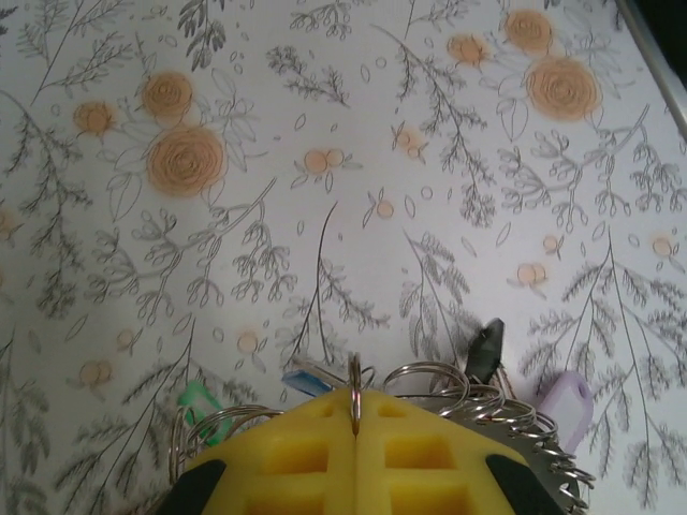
Prompt: What's the camera's distance to the surface at column 252, row 321? Answer in a sentence.
Response: The surface at column 252, row 321 sits 18.9cm from the camera.

Prompt: What is the depth value of the surface at column 522, row 399? Answer in a sentence.
Response: Seen from the camera, the surface at column 522, row 399 lies at a depth of 18.2cm.

Prompt: Say the depth of the surface at column 466, row 121. Answer in a sentence.
Response: The distance from the camera to the surface at column 466, row 121 is 21.8cm.

Prompt: What's the z-distance of the surface at column 586, row 40 from the camera? Answer in a sentence.
Response: In camera coordinates, the surface at column 586, row 40 has a depth of 23.3cm.

Prompt: How far apart, point to point, are the surface at column 586, row 40 and the surface at column 466, row 121? Answer in a sentence.
Response: The distance of the surface at column 586, row 40 from the surface at column 466, row 121 is about 9.0cm.

Prompt: How far is the surface at column 34, row 254 from the surface at column 235, row 48? Answer in a sentence.
Response: The segment joining the surface at column 34, row 254 and the surface at column 235, row 48 has a length of 14.6cm.

Prompt: What's the distance from my viewpoint to the surface at column 34, row 254? Answer in a sentence.
Response: The range from the camera to the surface at column 34, row 254 is 19.5cm.

Prompt: Camera-to-surface at column 49, row 395 range? Answer in a sentence.
Response: The distance from the camera to the surface at column 49, row 395 is 17.9cm.

